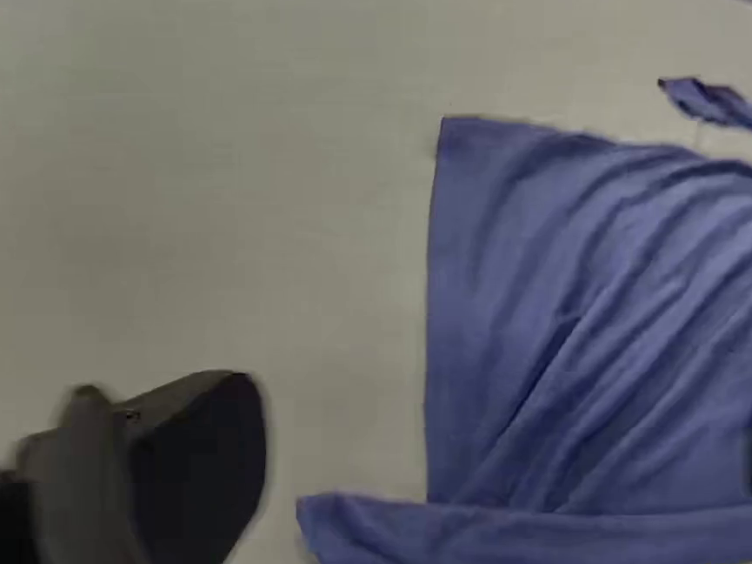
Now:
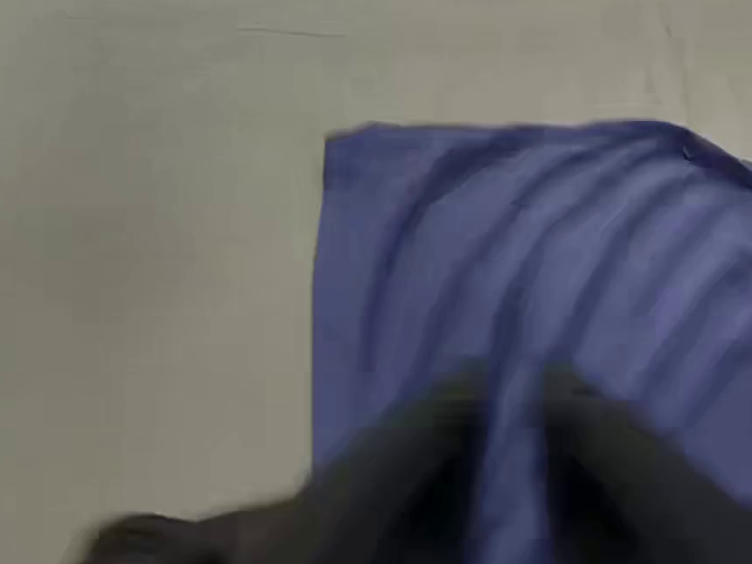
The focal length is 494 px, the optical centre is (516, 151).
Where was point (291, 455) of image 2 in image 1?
[406, 342]
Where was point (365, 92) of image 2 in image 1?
[466, 97]
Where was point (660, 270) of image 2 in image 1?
[704, 248]
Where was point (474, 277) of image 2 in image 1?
[560, 232]
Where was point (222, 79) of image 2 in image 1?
[342, 70]
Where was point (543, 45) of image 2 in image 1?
[607, 85]
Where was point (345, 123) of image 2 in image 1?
[451, 116]
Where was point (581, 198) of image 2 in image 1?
[641, 191]
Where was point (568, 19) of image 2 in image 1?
[625, 69]
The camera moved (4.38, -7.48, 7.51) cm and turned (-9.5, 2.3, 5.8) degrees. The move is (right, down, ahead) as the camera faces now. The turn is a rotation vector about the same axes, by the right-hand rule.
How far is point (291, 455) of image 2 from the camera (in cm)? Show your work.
Match in image 1: (406, 342)
Lens distortion: too large to triangulate
Depth by eye: about 18.7 cm
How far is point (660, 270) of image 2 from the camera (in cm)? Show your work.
Match in image 1: (704, 248)
Lens distortion: too large to triangulate
Depth by eye: about 29.8 cm
